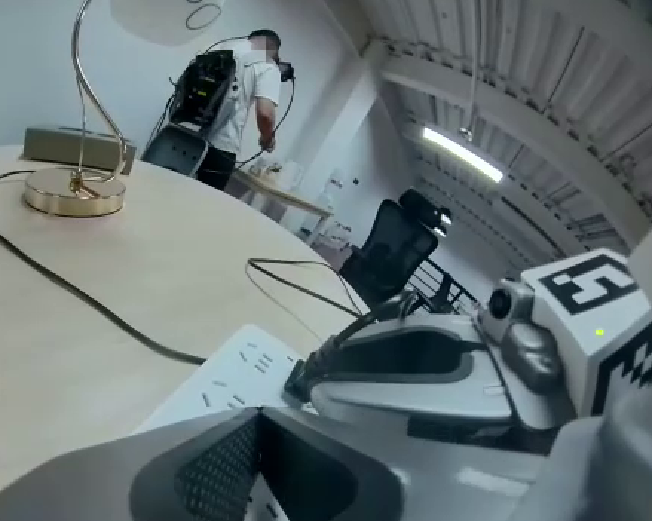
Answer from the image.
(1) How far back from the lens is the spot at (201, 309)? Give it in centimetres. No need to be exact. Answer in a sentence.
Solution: Seen from the camera, the spot at (201, 309) lies at a depth of 18 centimetres.
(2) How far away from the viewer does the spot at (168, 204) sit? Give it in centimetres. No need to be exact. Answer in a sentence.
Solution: The spot at (168, 204) appears at a camera distance of 34 centimetres.
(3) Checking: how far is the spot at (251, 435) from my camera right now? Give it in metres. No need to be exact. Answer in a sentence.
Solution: From the lens, the spot at (251, 435) is about 0.08 metres away.
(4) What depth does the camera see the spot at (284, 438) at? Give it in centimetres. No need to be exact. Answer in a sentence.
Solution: In camera coordinates, the spot at (284, 438) has a depth of 7 centimetres.
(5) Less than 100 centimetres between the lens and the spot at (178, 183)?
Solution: Yep
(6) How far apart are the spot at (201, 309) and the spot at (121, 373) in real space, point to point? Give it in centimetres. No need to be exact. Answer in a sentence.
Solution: Between the spot at (201, 309) and the spot at (121, 373), the distance is 10 centimetres.
